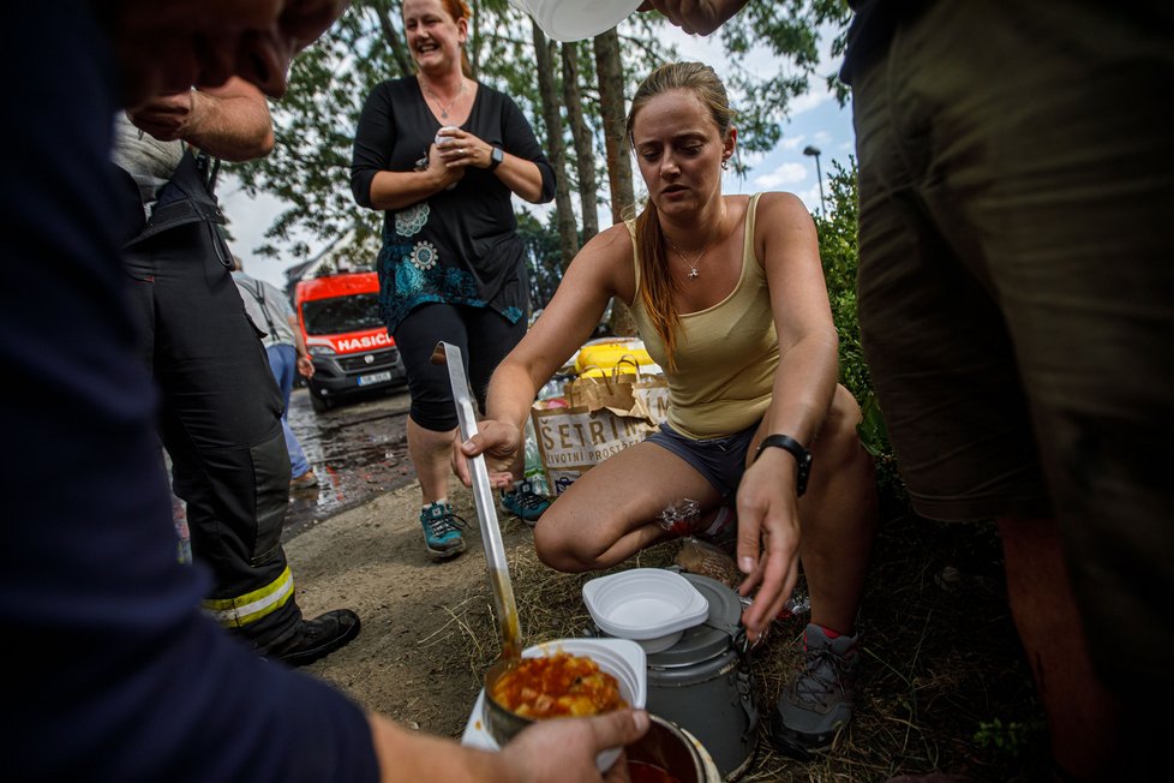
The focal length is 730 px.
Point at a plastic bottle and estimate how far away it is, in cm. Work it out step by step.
Location: (534, 462)
Edges: (526, 419), (539, 494)
Apparent span = √((539 − 526)² + (494 − 419)²) = 76 px
Real span ≈ 22.4 cm
Distance from the camera = focal length × real span / apparent span = 730 × 22.4 / 76 = 215.2 cm
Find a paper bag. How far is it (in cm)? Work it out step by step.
Location: (596, 423)
Edges: (541, 458), (663, 378)
Apparent span = √((663 − 541)² + (458 − 378)²) = 146 px
Real span ≈ 36.7 cm
Distance from the camera = focal length × real span / apparent span = 730 × 36.7 / 146 = 183.5 cm
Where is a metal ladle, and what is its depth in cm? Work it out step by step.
Location: (483, 504)
Edges: (447, 344), (516, 658)
Apparent span = √((516 − 447)² + (658 − 344)²) = 321 px
Real span ≈ 38.5 cm
Distance from the camera = focal length × real span / apparent span = 730 × 38.5 / 321 = 87.6 cm
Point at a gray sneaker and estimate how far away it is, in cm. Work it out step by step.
Location: (816, 693)
Edges: (792, 753), (840, 635)
Apparent span = √((840 − 792)² + (753 − 635)²) = 127 px
Real span ≈ 19.1 cm
Distance from the camera = focal length × real span / apparent span = 730 × 19.1 / 127 = 109.8 cm
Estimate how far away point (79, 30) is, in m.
0.454
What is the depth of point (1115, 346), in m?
0.590
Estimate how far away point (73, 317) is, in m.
0.452
